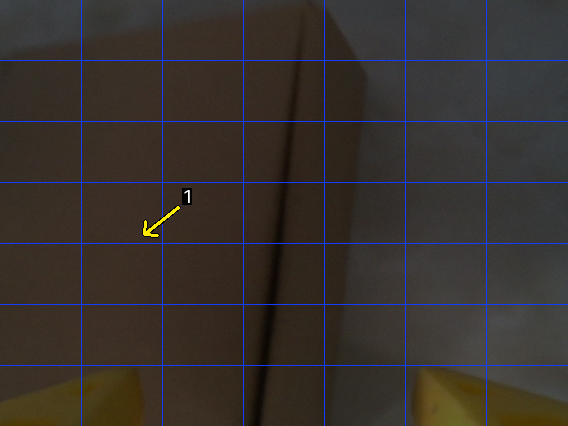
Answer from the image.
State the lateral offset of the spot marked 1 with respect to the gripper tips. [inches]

1.6 inches left

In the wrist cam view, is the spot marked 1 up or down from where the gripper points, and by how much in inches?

0.5 inches up

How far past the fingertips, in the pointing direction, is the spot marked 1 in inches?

1.9 inches

